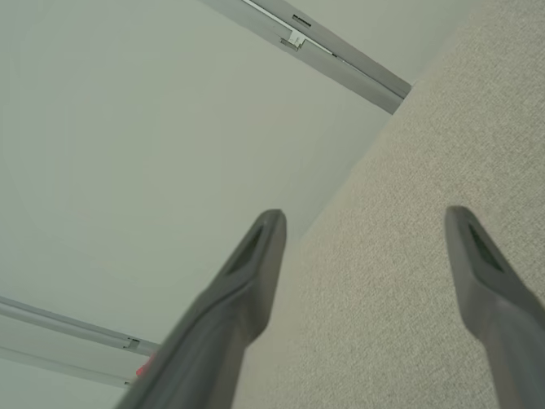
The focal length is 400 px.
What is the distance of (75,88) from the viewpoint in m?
0.789

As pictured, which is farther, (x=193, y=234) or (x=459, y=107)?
(x=193, y=234)

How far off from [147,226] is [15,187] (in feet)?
0.891

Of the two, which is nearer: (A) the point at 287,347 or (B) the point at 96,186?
(A) the point at 287,347

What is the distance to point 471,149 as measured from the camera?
257 mm

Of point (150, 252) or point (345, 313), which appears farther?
point (150, 252)

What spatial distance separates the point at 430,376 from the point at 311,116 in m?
0.606

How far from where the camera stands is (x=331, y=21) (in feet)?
2.184

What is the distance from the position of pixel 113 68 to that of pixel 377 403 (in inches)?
28.04

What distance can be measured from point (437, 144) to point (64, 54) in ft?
2.284

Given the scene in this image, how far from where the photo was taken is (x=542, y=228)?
18.0cm

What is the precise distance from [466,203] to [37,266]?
1.087 meters

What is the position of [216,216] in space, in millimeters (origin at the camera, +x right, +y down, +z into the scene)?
(-117, 26, 930)

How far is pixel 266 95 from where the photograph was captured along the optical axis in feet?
2.460

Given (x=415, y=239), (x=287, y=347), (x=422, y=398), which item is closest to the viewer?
(x=422, y=398)

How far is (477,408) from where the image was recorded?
7.17 inches

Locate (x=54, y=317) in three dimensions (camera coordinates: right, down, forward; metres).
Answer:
(-0.561, 0.295, 1.183)

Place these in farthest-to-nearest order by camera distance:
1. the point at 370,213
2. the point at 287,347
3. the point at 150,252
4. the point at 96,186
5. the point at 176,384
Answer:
1. the point at 150,252
2. the point at 96,186
3. the point at 287,347
4. the point at 370,213
5. the point at 176,384

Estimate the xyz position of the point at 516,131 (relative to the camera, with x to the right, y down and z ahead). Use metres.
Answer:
(0.150, -0.045, 0.222)

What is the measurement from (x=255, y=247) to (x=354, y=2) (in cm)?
66.0

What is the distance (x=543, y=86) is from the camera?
0.215 metres

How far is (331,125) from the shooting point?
76.6cm

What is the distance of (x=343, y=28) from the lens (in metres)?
0.669
